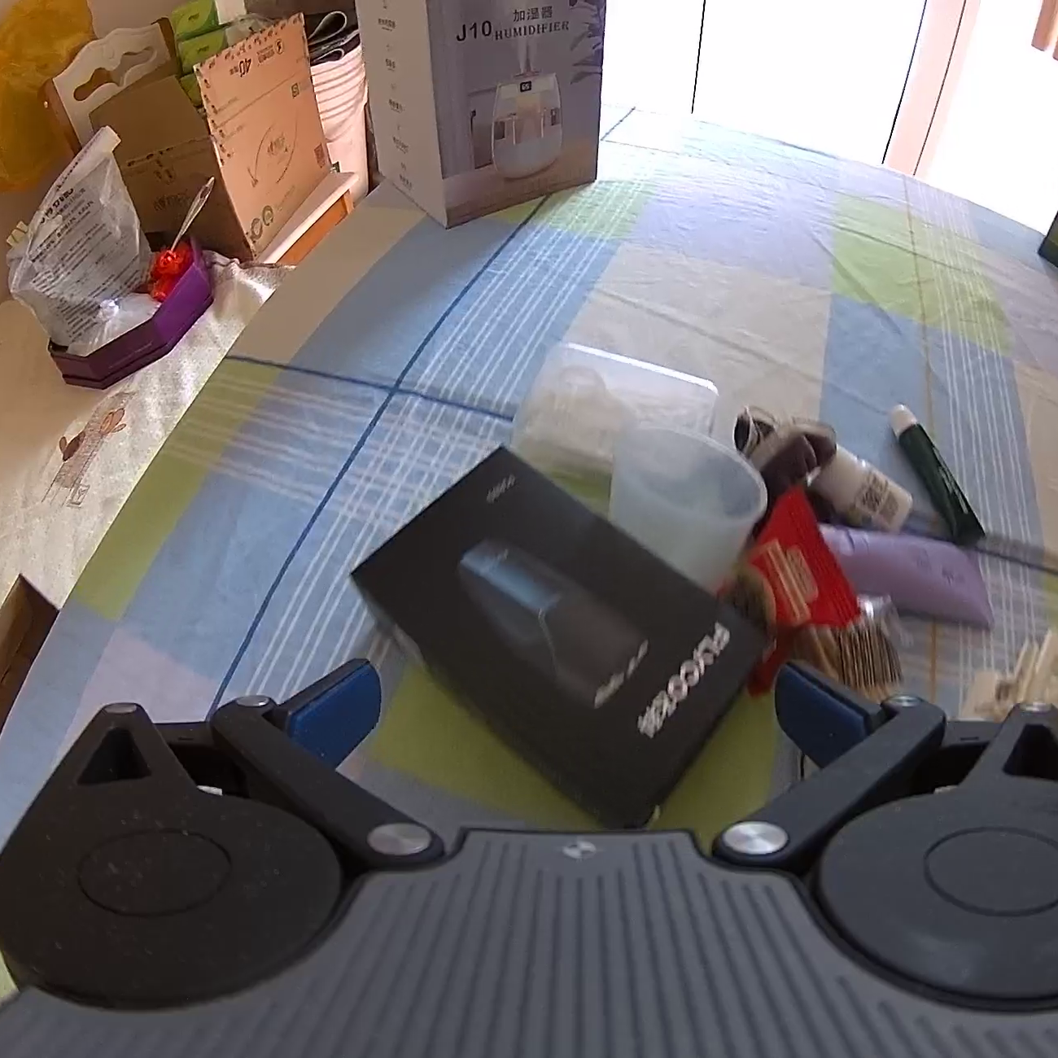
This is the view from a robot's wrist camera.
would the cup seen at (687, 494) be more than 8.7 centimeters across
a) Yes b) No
b
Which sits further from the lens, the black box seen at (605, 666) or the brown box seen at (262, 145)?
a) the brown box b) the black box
a
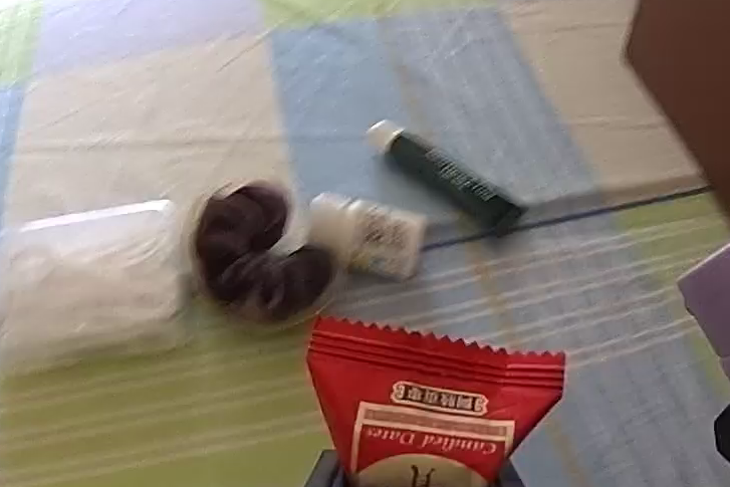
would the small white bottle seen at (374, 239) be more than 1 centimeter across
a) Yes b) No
a
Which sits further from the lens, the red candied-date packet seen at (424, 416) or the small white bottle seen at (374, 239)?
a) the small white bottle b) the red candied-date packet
a
